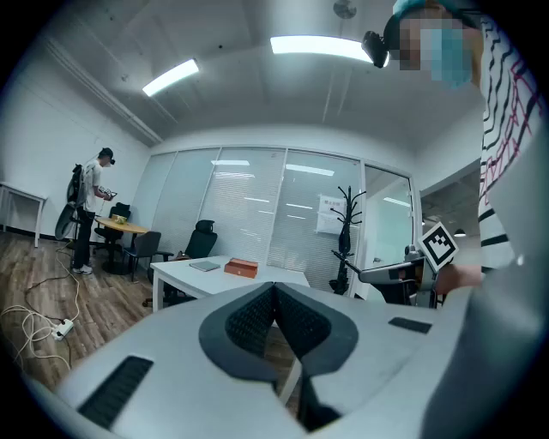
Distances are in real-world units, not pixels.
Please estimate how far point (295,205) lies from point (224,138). Looks like 5.8 feet.
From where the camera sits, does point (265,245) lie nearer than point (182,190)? Yes
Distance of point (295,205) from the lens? Estimated at 5.3 feet.
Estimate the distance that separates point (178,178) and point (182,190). They're about 1.0 feet apart.
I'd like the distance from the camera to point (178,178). 6.5 feet from the camera.
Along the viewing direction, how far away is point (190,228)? Point (190,228) sits about 5.8 feet away.
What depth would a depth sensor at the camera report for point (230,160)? Somewhere near 6.2 feet.
